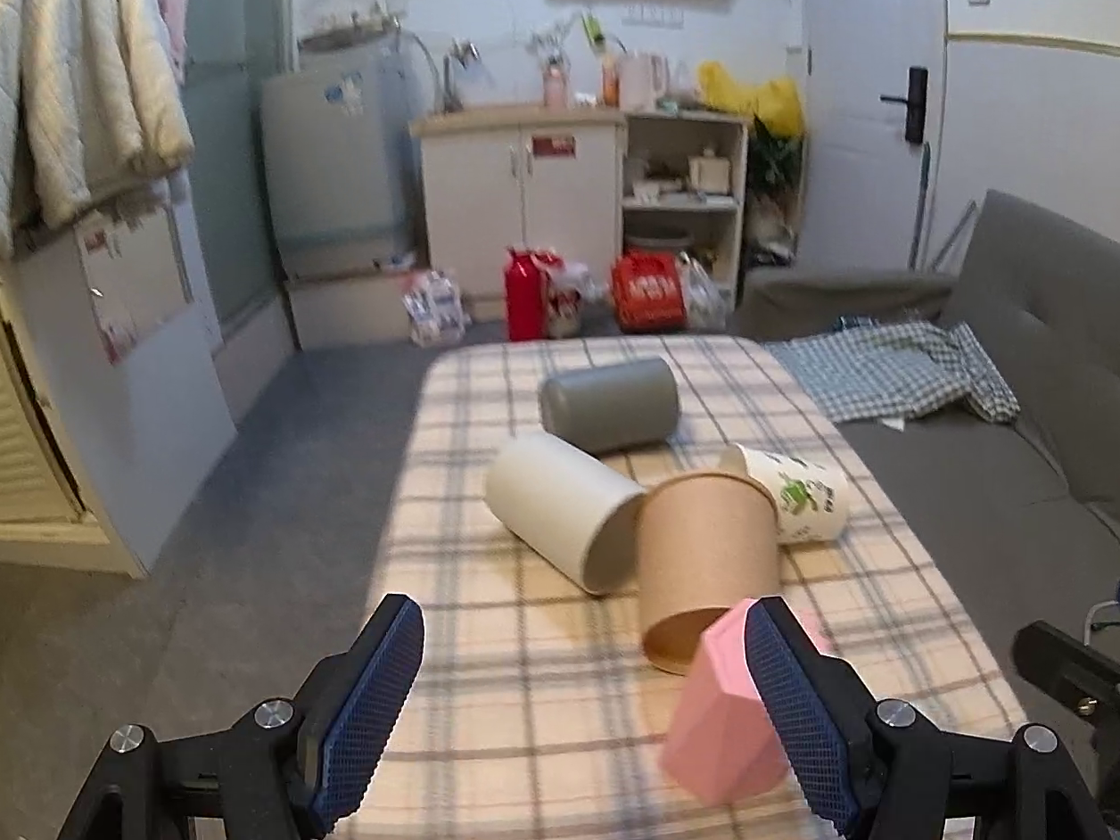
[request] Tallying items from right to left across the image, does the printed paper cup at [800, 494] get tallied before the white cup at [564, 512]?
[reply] Yes.
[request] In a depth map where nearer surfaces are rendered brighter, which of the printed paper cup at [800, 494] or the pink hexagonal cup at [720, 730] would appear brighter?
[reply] The pink hexagonal cup.
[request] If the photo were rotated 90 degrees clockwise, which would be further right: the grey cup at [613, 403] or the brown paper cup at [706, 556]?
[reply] The grey cup.
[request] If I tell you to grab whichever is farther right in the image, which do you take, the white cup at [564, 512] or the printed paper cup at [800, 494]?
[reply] The printed paper cup.
